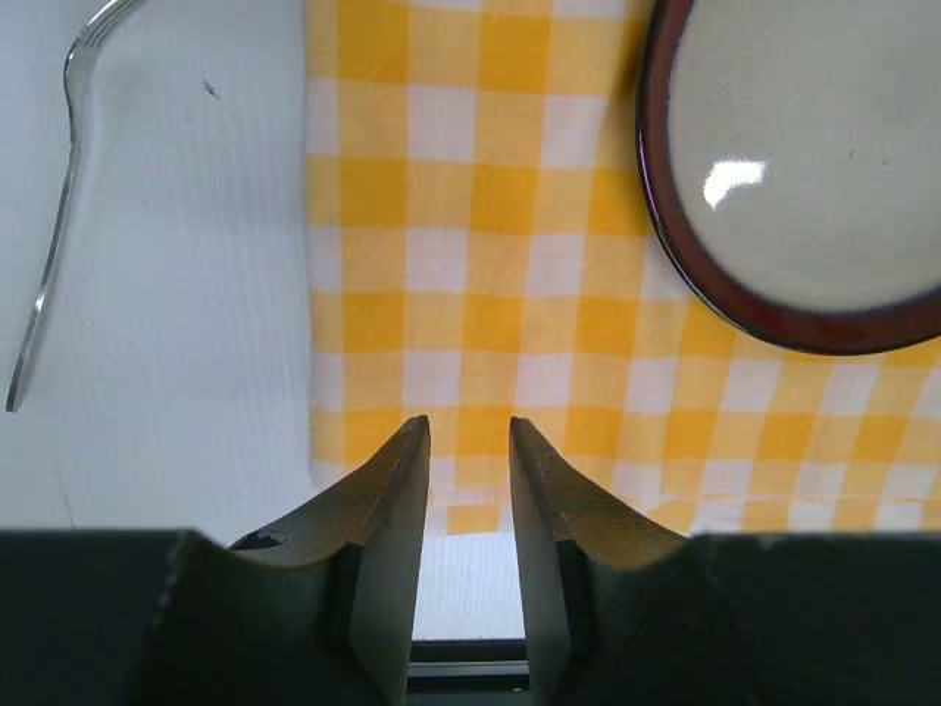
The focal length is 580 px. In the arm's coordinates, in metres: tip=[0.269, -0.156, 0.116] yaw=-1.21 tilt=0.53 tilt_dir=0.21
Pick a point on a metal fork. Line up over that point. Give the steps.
Metal fork: at (86, 47)
Going straight down, the gripper lands at: (450, 320)
Gap right in the image ≈ -0.124 m
Gap up in the image ≈ 0.100 m
Image right, in the arm's axes = (cos(yaw), sin(yaw)) = (cos(-1.21), sin(-1.21)) = (0.353, -0.936)
Image up, in the arm's axes = (-sin(yaw), cos(yaw)) = (0.936, 0.353)
Move = gap right * image right + gap up * image up = -0.124 * (0.353, -0.936) + 0.100 * (0.936, 0.353) = (0.050, 0.151) m
Goal = tip + move = (0.269, -0.156) + (0.050, 0.151) = (0.319, -0.005) m
Length of the move = sqrt(0.050^2 + 0.151^2) = 0.159 m
Lined up to begin with (within 0.02 m)? 0.159 >= 0.02, so no
